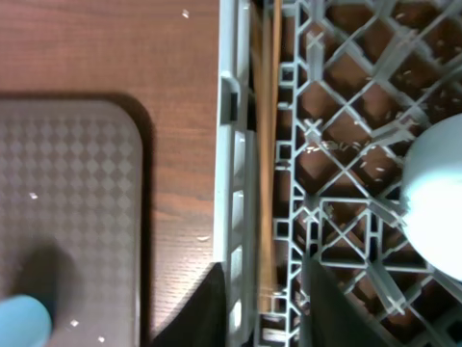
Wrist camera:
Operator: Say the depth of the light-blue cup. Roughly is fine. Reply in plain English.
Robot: Judging by eye, the light-blue cup is 28 cm from the camera.
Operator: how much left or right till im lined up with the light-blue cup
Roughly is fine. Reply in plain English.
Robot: The off-center distance of the light-blue cup from the gripper centerline is 24 cm left.
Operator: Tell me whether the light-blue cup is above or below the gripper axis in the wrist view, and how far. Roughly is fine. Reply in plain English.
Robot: Viewed through the wrist-mounted camera, the light-blue cup is displaced vertically from the gripper's boresight by 17 cm down.
